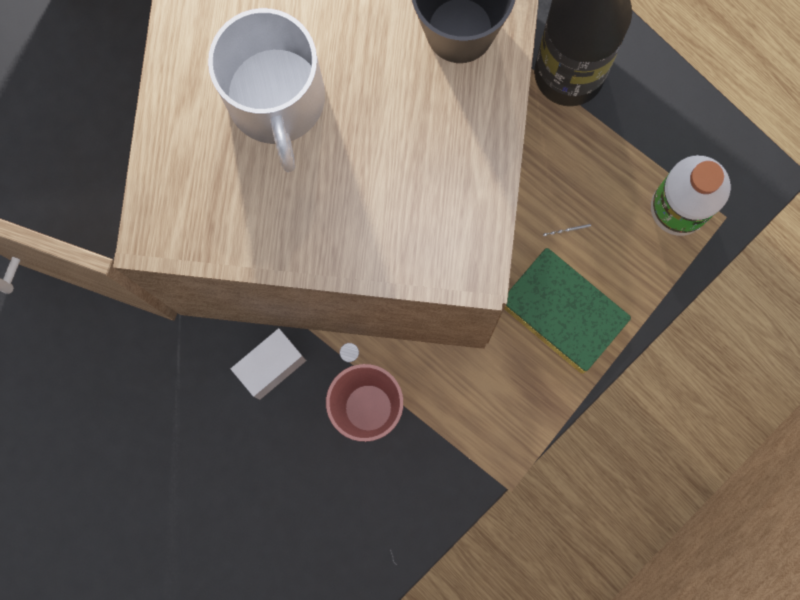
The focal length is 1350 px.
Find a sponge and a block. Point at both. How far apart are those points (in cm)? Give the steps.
Sponge: at (565, 311), depth ≈ 137.2 cm
Block: at (268, 364), depth ≈ 135.2 cm
Gap across the image ≈ 30.3 cm
Depth gap = 137.2 - 135.2 = 2.0 cm
Total distance = sqrt(gap across the image^2 + depth gap^2) = sqrt(30.3^2 + 2.0^2) = 30.4 cm
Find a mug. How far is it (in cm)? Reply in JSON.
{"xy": [268, 77], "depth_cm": 112.3}
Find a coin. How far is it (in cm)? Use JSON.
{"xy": [349, 352], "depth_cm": 140.3}
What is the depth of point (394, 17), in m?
1.132
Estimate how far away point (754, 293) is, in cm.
211.9
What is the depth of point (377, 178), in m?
1.114
